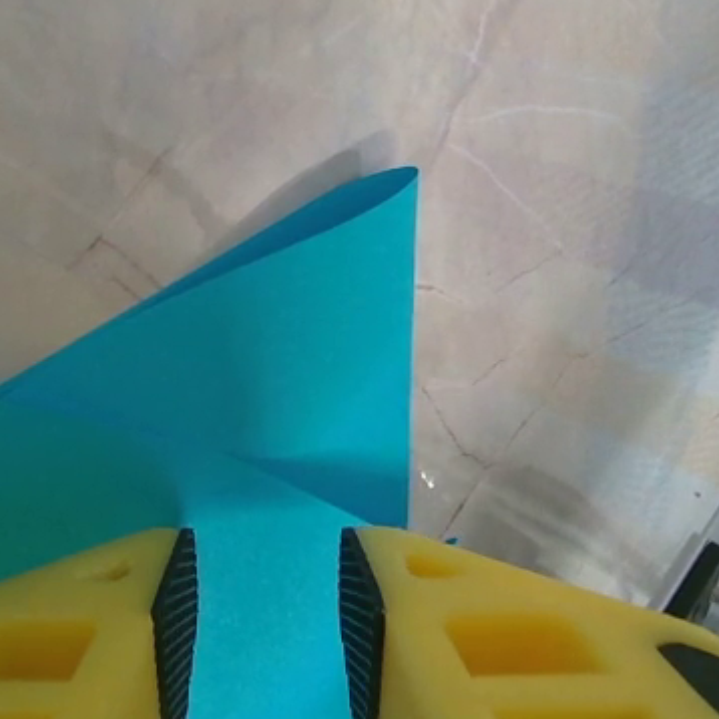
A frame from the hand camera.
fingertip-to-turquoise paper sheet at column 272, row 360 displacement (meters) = 0.00 to the right, 0.02 up, 0.01 forward
